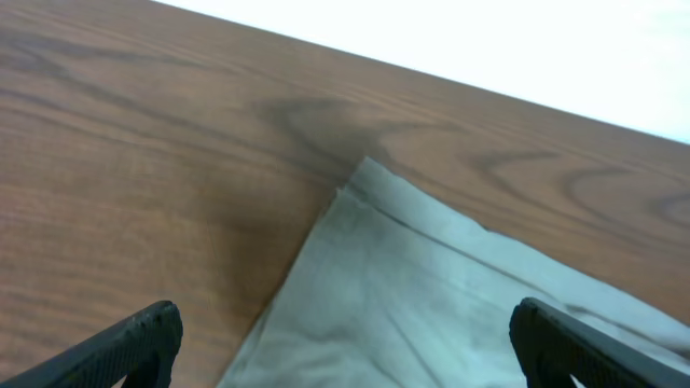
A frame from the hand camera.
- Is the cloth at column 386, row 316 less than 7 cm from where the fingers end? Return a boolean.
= False
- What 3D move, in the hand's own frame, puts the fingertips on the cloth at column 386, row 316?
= 2.8 cm right; 11.7 cm down; 11.7 cm forward
